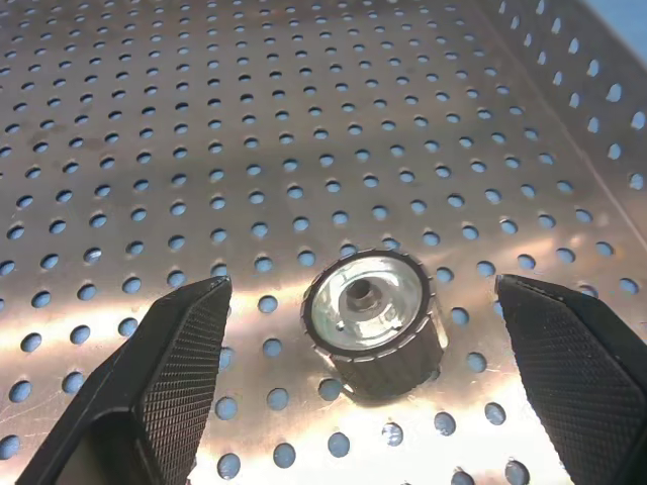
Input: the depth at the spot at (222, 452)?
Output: 148 millimeters
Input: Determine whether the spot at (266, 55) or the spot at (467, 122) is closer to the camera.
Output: the spot at (467, 122)
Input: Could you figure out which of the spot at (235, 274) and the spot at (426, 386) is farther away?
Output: the spot at (235, 274)
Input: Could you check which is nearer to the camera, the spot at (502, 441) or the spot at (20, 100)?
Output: the spot at (502, 441)
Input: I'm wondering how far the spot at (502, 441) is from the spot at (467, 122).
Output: 164 millimeters
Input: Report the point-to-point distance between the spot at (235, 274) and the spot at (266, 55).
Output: 161 millimeters
